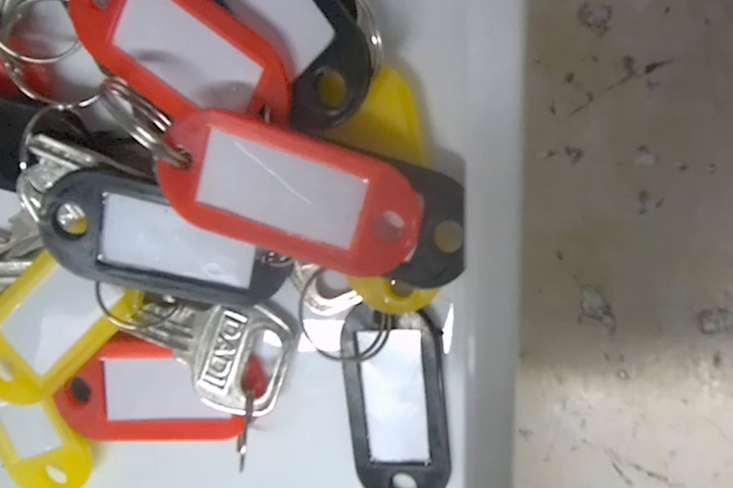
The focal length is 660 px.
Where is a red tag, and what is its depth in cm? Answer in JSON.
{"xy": [275, 188], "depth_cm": 12.0}
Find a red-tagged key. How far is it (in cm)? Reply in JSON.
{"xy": [157, 33], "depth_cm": 12.1}
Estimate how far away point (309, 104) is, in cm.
12.6
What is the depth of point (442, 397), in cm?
14.1
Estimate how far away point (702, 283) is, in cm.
13.2
